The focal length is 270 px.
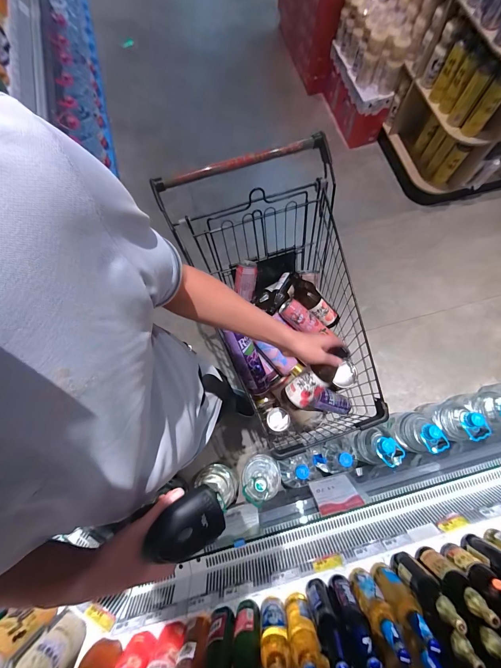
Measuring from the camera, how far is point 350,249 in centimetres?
163.0

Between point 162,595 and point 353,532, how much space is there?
0.716 metres

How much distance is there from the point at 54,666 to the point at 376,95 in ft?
9.435

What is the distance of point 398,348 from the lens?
60.19 inches

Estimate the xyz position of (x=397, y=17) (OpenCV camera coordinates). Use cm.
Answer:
(77.5, -166.5, 140.5)

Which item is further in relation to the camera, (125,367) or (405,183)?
(405,183)

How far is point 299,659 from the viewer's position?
0.660 m

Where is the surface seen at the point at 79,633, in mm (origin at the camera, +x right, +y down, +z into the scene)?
(-519, 910, 827)

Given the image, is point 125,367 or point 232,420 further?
point 232,420

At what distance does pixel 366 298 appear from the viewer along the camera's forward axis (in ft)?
5.163

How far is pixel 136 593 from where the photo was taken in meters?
0.973

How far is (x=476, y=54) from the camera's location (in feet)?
3.765

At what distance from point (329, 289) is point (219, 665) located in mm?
1094

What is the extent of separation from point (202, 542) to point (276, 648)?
678 mm

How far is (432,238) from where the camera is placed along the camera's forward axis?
5.540 ft

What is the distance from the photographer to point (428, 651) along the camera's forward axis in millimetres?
627

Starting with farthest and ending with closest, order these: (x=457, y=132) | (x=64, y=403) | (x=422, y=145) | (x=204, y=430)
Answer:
(x=422, y=145)
(x=457, y=132)
(x=204, y=430)
(x=64, y=403)

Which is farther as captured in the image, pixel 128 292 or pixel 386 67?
pixel 386 67

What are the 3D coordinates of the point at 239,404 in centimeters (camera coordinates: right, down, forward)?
(-5.4, 36.0, 138.4)

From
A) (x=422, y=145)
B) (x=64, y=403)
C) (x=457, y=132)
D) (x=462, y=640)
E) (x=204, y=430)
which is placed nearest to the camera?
(x=64, y=403)

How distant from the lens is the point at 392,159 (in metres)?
1.808

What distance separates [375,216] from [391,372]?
1.030 metres

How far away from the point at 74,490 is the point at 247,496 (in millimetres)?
966
